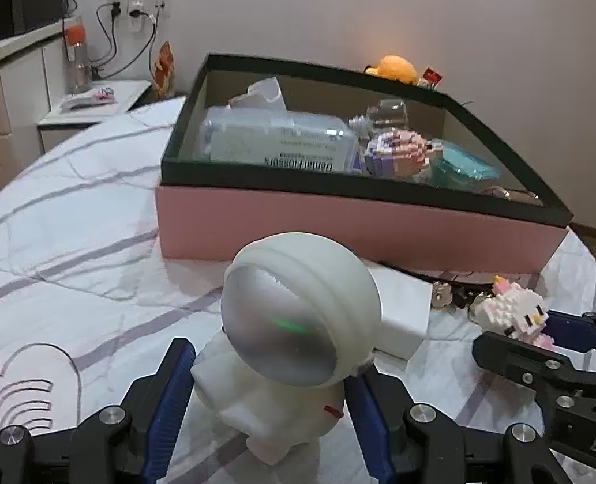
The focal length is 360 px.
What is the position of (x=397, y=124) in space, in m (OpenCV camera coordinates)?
(0.096, -0.111, 0.316)

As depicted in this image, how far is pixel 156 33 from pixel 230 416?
4.450ft

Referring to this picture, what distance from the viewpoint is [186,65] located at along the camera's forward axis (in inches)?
46.04

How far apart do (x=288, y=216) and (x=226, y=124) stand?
5.9 cm

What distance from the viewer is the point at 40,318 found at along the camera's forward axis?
0.133 metres

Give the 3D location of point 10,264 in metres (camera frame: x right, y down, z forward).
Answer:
(-0.159, 0.011, 0.150)

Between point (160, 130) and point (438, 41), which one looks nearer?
point (160, 130)

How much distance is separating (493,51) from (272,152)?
1.547m

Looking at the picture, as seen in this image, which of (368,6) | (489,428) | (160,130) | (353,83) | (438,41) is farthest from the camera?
(438,41)

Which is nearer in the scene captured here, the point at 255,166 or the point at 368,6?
the point at 255,166

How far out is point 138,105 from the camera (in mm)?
1055

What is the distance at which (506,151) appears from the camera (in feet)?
0.925

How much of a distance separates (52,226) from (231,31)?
1.199m

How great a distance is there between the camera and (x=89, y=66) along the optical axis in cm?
103.4

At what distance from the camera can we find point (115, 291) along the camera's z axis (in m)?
0.157

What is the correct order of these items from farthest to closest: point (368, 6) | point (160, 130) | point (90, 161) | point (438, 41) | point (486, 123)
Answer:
point (486, 123)
point (438, 41)
point (368, 6)
point (160, 130)
point (90, 161)

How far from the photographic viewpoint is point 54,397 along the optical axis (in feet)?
0.356

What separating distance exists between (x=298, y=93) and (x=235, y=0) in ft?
3.258

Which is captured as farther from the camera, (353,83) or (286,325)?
(353,83)

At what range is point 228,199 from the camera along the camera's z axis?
165 mm

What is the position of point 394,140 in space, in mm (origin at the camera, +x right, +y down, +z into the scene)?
(81, -84, 279)

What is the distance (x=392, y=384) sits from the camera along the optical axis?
0.089 m

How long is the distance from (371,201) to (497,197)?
0.082 m
